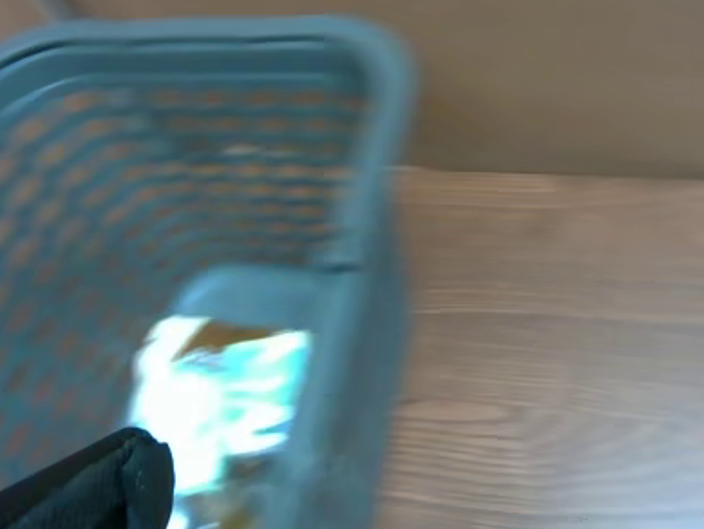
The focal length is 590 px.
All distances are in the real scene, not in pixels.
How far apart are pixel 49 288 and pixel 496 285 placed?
1.191ft

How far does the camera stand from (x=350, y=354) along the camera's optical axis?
252mm

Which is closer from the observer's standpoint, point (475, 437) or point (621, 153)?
point (475, 437)

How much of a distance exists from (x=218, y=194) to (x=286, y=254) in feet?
0.274

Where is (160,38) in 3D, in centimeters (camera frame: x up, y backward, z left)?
(14.1, -38.5, 11.8)

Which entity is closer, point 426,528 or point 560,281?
point 426,528

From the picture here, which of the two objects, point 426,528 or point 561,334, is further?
point 561,334

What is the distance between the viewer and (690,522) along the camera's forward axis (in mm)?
398

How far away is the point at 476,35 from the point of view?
49.9 centimetres

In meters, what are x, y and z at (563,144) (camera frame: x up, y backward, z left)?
(0.123, -0.572, -0.215)

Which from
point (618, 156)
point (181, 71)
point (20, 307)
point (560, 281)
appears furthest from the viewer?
point (618, 156)

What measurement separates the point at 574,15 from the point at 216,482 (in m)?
0.449

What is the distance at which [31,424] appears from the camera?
0.453 metres

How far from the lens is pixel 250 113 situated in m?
0.414

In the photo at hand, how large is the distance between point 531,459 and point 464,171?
311mm

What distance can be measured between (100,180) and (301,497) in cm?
35.4

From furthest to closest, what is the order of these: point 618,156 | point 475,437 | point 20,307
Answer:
point 618,156, point 475,437, point 20,307

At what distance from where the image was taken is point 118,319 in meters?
0.525

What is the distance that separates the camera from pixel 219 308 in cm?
57.4

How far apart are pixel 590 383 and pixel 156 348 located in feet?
1.223

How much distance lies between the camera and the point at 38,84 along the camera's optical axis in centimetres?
43.0

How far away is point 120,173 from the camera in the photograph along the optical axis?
0.492 meters

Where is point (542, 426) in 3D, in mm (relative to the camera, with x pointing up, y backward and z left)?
(-132, -464, -155)
